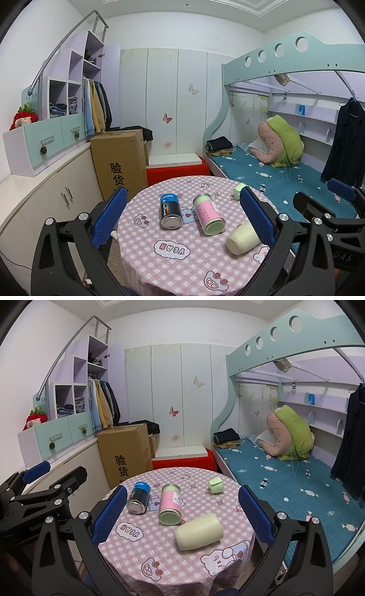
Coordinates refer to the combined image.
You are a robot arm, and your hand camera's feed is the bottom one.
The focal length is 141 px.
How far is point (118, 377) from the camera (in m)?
1.561
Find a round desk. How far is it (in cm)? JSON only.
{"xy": [146, 555], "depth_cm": 26.6}
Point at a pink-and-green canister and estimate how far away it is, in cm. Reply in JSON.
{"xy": [171, 506], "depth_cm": 36.4}
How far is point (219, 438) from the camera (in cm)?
170.3
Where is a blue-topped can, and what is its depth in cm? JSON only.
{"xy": [139, 497], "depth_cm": 41.1}
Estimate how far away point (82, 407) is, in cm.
111.4
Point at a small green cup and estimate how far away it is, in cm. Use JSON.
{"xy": [216, 485], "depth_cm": 47.8}
